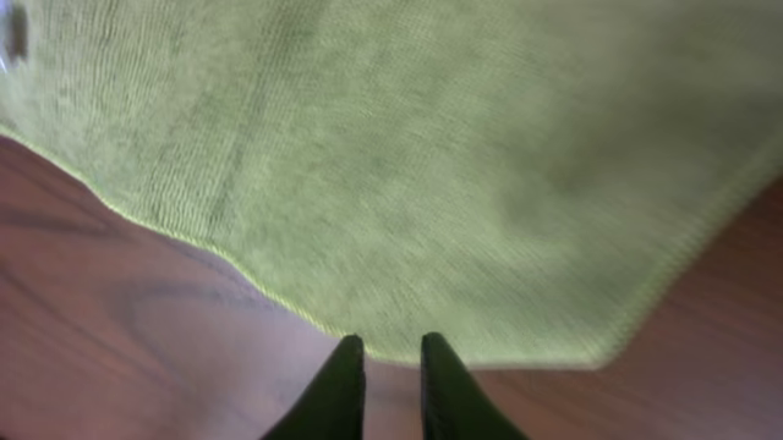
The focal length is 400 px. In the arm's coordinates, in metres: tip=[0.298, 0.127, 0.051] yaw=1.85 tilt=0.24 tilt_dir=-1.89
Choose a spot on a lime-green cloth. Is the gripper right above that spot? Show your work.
Lime-green cloth: pixel (460, 165)
Spot straight below the gripper: (421, 259)
Offset right in the picture: about 0.013 m
Offset up in the picture: about 0.038 m
Picture right, in the arm's axes = (cos(yaw), sin(yaw)) = (cos(1.85), sin(1.85)) = (-0.276, 0.961)
Picture up, in the arm's axes = (-sin(yaw), cos(yaw)) = (-0.961, -0.276)
Move = offset right * picture right + offset up * picture up = 0.013 * (-0.276, 0.961) + 0.038 * (-0.961, -0.276) = (-0.040, 0.002) m
Target = tip + move = (0.298, 0.127) + (-0.040, 0.002) = (0.258, 0.129) m
Length of the move = sqrt((-0.040)^2 + 0.002^2) = 0.040 m
Lined up (within 0.02 m)? 0.040 >= 0.02, so no
